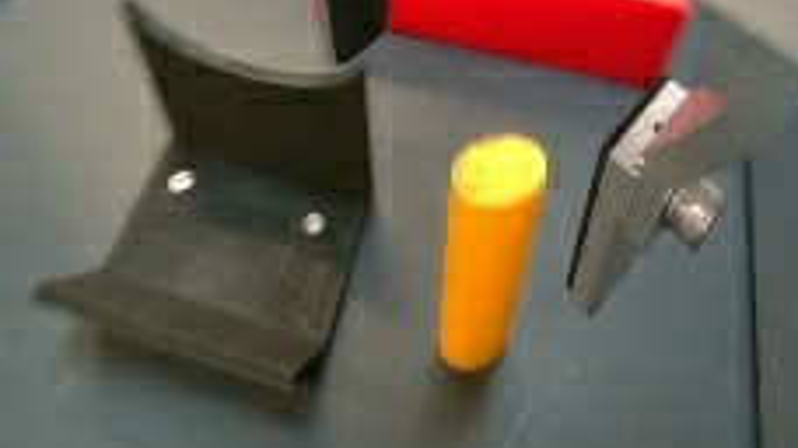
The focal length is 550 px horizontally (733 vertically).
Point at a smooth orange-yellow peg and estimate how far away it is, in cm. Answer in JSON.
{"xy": [495, 180], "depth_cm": 18.7}
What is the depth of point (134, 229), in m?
0.282
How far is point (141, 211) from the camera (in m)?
0.286
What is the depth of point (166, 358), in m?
0.261
